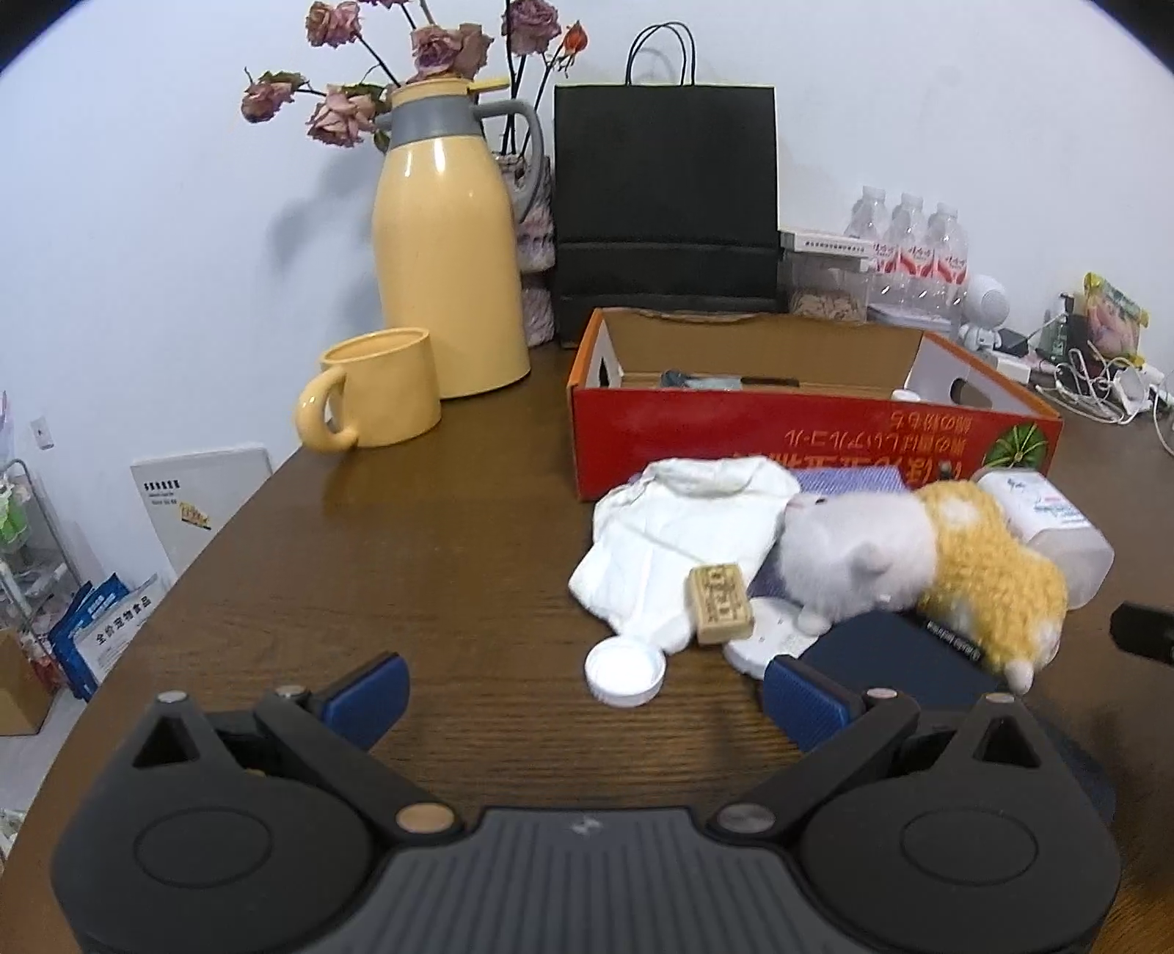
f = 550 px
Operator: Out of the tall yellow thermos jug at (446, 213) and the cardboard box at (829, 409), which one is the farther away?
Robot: tall yellow thermos jug
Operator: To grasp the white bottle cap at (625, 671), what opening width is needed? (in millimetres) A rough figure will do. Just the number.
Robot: 31
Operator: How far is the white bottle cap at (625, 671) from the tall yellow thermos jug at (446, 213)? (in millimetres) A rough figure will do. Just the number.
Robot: 410
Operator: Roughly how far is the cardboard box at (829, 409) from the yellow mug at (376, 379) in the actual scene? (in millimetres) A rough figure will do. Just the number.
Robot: 318
